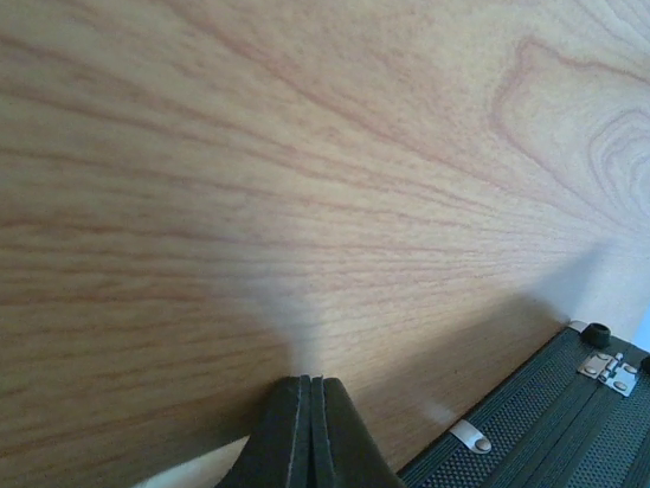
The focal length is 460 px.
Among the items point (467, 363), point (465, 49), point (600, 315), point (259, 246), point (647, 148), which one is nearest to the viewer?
point (259, 246)

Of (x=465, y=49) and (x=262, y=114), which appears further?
(x=465, y=49)

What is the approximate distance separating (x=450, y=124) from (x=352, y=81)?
1.41 inches

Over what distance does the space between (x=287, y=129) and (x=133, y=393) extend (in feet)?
0.149

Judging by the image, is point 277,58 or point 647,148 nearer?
point 277,58

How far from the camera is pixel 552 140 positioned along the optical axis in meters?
0.152

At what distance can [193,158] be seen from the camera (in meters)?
0.060

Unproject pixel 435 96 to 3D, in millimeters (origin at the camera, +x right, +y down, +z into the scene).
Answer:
(23, -30, 95)

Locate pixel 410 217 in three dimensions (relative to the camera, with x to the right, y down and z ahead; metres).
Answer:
(0.019, -0.006, 0.105)

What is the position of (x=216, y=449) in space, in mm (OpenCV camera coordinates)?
(-21, 39, 87)

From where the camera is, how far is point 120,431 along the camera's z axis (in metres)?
0.068

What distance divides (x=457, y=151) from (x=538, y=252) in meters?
0.098

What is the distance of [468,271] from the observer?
142 millimetres

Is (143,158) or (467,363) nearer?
(143,158)

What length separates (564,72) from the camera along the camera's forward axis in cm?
13.8

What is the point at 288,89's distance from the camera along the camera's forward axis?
0.067 m

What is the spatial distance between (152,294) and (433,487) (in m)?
0.132

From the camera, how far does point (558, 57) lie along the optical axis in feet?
0.432

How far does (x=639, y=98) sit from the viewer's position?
8.34 inches

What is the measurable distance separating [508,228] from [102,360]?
0.427 feet

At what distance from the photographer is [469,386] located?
18.8cm

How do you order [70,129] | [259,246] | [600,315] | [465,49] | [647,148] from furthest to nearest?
[600,315]
[647,148]
[465,49]
[259,246]
[70,129]
